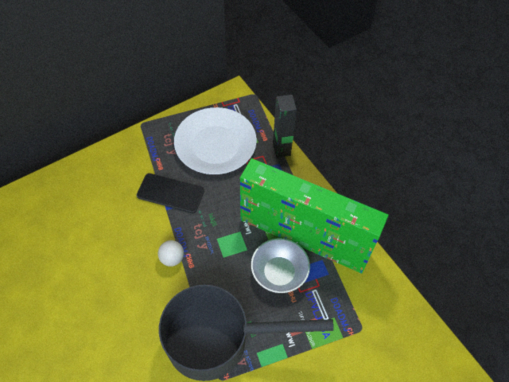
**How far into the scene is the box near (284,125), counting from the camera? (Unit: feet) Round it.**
4 feet

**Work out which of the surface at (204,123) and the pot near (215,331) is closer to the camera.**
the pot near (215,331)

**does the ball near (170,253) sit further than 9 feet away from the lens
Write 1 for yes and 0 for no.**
0

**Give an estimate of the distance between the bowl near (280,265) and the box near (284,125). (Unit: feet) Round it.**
1 foot

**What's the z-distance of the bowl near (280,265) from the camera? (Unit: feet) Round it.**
4 feet

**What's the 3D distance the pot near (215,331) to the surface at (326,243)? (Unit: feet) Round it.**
1 foot

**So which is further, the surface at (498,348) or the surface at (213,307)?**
the surface at (498,348)

